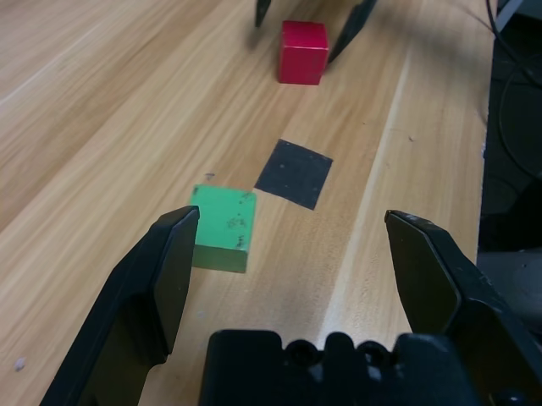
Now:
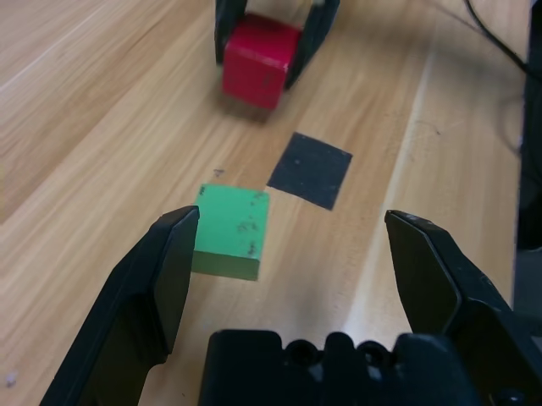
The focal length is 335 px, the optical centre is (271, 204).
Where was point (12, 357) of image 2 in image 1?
[21, 344]
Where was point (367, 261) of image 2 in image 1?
[346, 255]
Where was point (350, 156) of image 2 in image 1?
[330, 160]
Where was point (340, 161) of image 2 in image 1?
[322, 165]
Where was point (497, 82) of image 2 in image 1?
[465, 93]
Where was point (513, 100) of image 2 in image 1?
[479, 109]
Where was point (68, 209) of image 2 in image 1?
[70, 210]
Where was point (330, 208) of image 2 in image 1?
[312, 208]
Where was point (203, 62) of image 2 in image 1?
[195, 74]
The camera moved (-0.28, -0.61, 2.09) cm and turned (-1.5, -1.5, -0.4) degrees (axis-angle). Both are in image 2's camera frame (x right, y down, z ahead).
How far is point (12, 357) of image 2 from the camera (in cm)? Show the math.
In image 1: (21, 344)
Lens distortion: small
Corrected for the turn = (21, 344) rotated by (1.5, 1.5, 0.4) degrees = (36, 330)
Disparity in y = 330 − 357 = -27 px
Pixels from centre = 330 − 204 = 126 px
Depth = (focal length × move down − pixels from centre × move ahead) ÷ disparity = (335 × (-0.61) − 126 × 2.09) ÷ (-27) = (-204.35 − 263.34) ÷ (-27) = -467.69 ÷ (-27) = 17.3 cm
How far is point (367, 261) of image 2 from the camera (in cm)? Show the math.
In image 1: (346, 255)
Lens distortion: small
Corrected for the turn = (346, 255) rotated by (1.5, 1.5, 0.4) degrees = (355, 247)
Disparity in y = 247 − 261 = -14 px
Pixels from centre = 247 − 204 = 43 px
Depth = (focal length × move down − pixels from centre × move ahead) ÷ disparity = (335 × (-0.61) − 43 × 2.09) ÷ (-14) = (-204.35 − 89.87) ÷ (-14) = -294.22 ÷ (-14) = 21.0 cm
